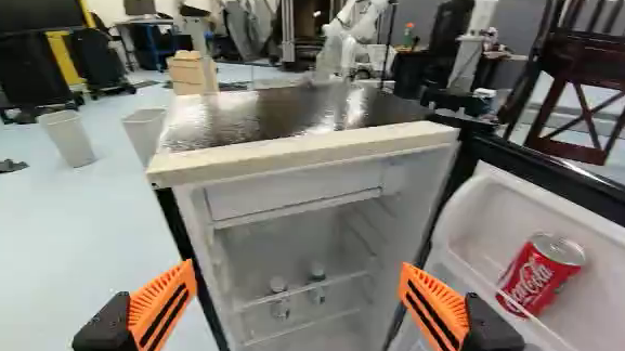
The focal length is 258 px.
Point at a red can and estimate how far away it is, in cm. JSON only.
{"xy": [542, 272], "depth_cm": 28.6}
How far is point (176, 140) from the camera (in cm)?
36.4
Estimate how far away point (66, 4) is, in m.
2.613
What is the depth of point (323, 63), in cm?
319.3
